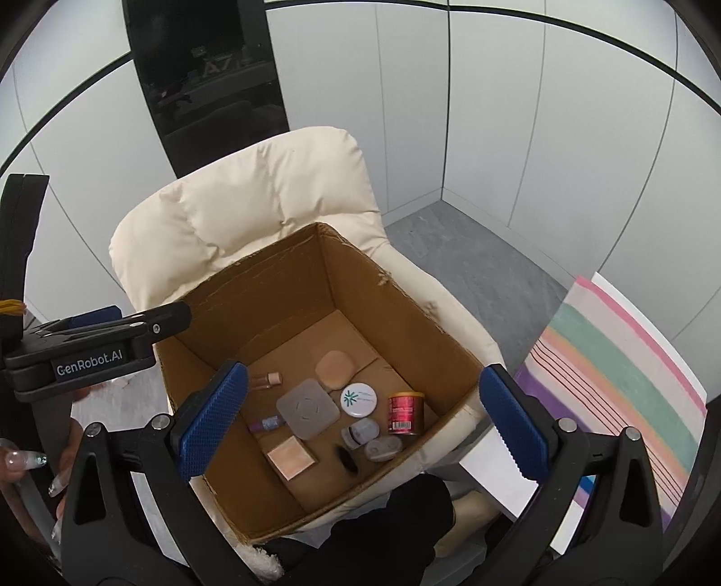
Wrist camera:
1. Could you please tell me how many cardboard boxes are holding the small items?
Just one
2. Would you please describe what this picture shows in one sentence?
A hand-held gripper with blue pads is held over an open cardboard box of small items resting on a cream cushioned seat, with a striped cloth to the right and white panelled walls behind.
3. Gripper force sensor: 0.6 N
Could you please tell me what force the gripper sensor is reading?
The gripper force sensor is reading 0.6 N.
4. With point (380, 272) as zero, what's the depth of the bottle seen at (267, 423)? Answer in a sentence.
The difference in camera distance, the bottle seen at (267, 423) minus point (380, 272), is 0.078 m.
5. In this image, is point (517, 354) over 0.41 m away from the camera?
yes
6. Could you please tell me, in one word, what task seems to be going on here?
Picking
